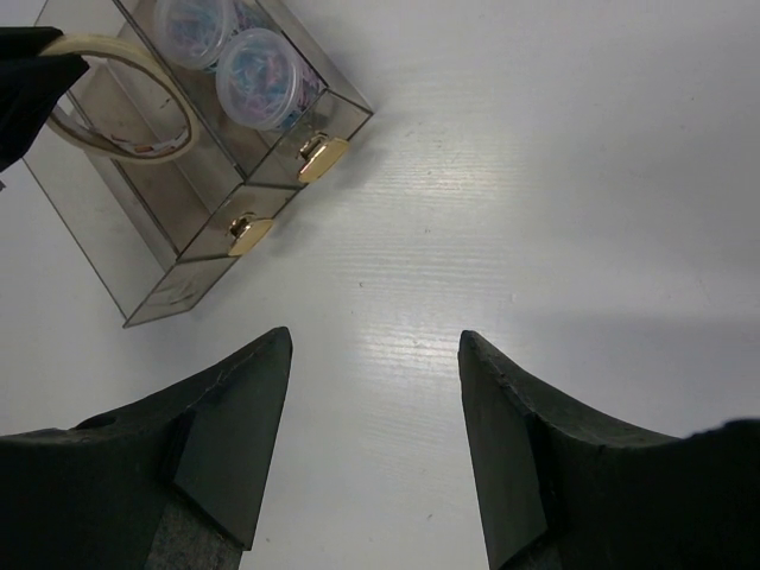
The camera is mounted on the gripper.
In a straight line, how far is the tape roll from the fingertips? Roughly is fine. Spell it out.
Twenty-seven centimetres
